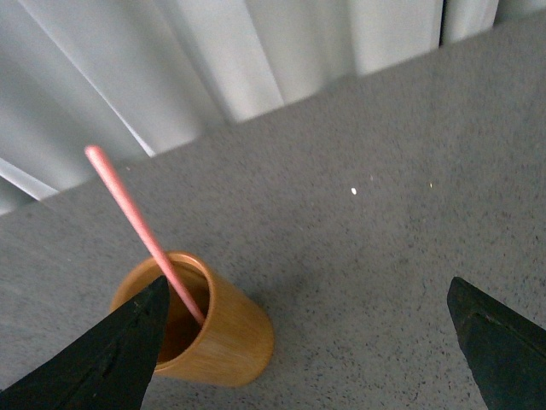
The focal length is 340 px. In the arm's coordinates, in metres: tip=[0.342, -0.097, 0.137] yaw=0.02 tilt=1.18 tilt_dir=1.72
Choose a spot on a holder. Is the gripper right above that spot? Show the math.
Holder: at (223, 336)
Where the gripper would land: (368, 398)
Offset right in the image ≈ -0.082 m
Offset up in the image ≈ 0.026 m
Image right, in the arm's axes = (cos(yaw), sin(yaw)) = (cos(0.02), sin(0.02)) = (1.000, 0.020)
Image up, in the arm's axes = (-sin(yaw), cos(yaw)) = (-0.020, 1.000)
Move = offset right * image right + offset up * image up = -0.082 * (1.000, 0.020) + 0.026 * (-0.020, 1.000) = (-0.083, 0.024) m
Goal = tip + move = (0.342, -0.097) + (-0.083, 0.024) = (0.259, -0.073) m
Distance to move = sqrt((-0.083)^2 + 0.024^2) = 0.086 m
Lined up (within 0.02 m)? 0.086 >= 0.02, so no
